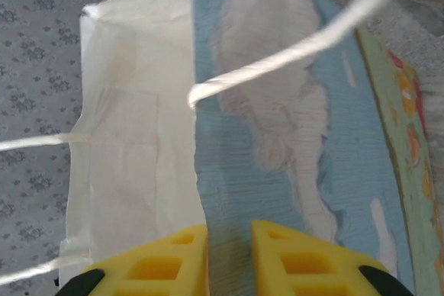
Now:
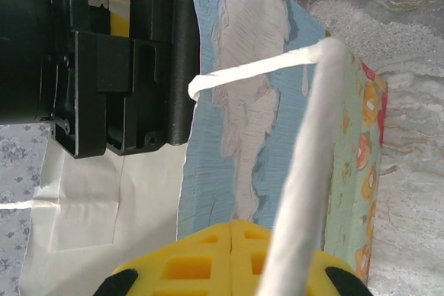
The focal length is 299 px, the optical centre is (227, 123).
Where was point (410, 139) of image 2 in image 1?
[436, 169]
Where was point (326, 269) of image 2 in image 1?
on the gripper
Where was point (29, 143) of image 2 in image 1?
[38, 94]
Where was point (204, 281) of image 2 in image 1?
on the gripper
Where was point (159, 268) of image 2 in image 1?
on the gripper
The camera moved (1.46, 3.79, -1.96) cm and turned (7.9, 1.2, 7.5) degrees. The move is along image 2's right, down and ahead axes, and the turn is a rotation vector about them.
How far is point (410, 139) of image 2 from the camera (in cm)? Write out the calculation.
Match in image 1: (436, 169)
Lens distortion: small
Without the rotation = (436, 169) rotated by (-7.9, -1.2, -7.5) degrees = (439, 183)
Shift in y = 183 - 139 = 44 px
Pixels from centre = 183 - 123 = 60 px
Depth = (focal length * move down - pixels from centre * move ahead) / shift = (299 * 3.79 - 60 * (-1.96)) / 44 = (1133.21 - (-117.6)) / 44 = 1250.81 / 44 = 28.4 cm
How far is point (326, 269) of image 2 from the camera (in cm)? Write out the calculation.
Match in image 1: it moves with the camera, so can't triangulate
Estimated depth: about 6.2 cm
